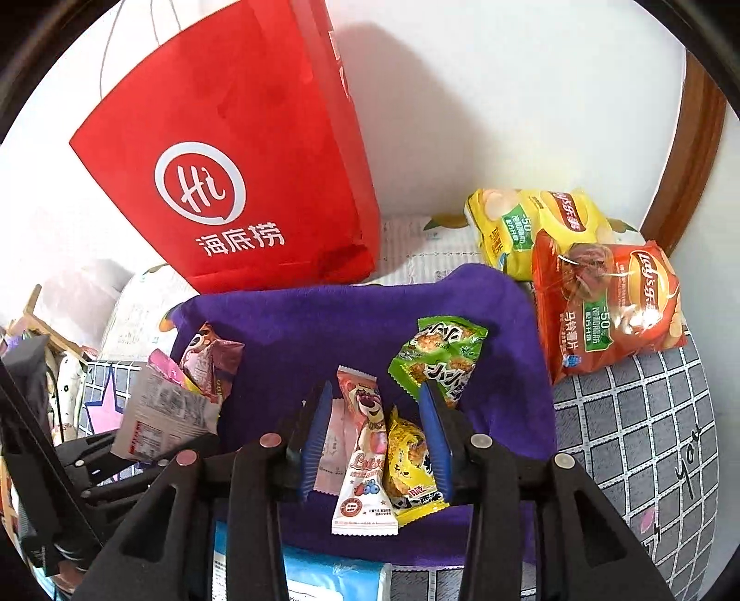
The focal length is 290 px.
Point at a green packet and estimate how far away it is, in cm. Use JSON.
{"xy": [440, 356], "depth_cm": 18.6}
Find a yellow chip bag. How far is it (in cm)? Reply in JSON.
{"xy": [531, 222], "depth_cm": 22.5}
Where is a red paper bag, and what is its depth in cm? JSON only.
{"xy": [241, 162], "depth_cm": 15.7}
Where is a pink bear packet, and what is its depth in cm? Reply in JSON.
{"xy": [365, 438], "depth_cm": 17.1}
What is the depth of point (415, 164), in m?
0.28
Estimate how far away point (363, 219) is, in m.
0.23
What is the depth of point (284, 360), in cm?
25.0
